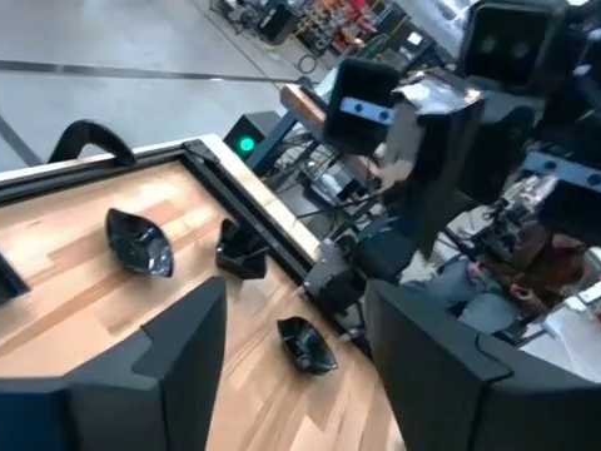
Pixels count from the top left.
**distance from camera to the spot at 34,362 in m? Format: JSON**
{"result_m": 0.328}

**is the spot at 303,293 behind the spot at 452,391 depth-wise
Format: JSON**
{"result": true}

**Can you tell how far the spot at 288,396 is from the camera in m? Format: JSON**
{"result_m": 0.512}

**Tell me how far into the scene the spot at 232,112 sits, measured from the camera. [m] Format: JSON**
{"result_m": 3.436}

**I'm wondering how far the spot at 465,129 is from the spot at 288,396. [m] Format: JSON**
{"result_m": 0.415}

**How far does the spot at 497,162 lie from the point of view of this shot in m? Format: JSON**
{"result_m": 0.226}

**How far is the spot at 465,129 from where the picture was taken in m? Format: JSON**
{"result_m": 0.206}

